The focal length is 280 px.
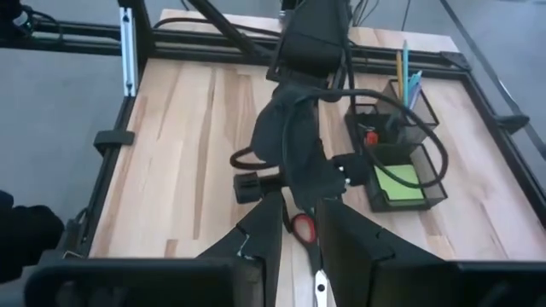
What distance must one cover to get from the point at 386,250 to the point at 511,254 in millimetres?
538

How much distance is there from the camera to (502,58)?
2285mm

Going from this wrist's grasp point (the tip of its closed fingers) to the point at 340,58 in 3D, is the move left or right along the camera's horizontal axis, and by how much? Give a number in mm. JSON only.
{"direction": "right", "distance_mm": 61}

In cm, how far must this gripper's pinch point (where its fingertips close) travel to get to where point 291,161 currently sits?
16.6

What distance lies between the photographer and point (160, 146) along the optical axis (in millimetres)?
464

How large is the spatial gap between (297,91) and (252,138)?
0.200 feet

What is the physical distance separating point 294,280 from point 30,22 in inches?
26.88

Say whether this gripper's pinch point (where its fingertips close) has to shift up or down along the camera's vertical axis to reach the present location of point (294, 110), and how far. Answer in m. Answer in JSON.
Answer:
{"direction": "up", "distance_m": 0.059}

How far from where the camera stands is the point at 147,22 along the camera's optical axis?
51.8 centimetres

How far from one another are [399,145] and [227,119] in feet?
1.007

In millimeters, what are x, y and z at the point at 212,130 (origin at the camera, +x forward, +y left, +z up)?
(495, 109, 43)

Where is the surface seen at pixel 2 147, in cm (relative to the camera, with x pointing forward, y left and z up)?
(131.7, 130.4, 3.4)

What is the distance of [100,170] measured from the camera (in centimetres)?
42.8

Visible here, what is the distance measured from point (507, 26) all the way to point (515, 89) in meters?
0.921

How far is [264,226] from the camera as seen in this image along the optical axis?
2.94 inches

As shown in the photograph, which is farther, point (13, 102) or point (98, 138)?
point (13, 102)

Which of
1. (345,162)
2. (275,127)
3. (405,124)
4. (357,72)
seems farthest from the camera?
(357,72)

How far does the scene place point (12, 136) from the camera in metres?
1.356

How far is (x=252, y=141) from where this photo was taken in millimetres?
268

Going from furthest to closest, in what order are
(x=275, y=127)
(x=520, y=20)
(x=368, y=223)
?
(x=520, y=20) > (x=275, y=127) > (x=368, y=223)

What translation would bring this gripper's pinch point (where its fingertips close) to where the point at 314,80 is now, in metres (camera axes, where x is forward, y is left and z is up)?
(0.189, -0.033, 0.099)

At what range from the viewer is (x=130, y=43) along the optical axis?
19.47 inches

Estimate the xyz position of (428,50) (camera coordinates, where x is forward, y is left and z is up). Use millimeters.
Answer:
(706, -398, 268)

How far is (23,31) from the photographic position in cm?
52.4

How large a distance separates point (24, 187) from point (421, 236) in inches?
61.72

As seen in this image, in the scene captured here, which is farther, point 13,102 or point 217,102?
point 13,102

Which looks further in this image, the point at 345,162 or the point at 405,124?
the point at 405,124
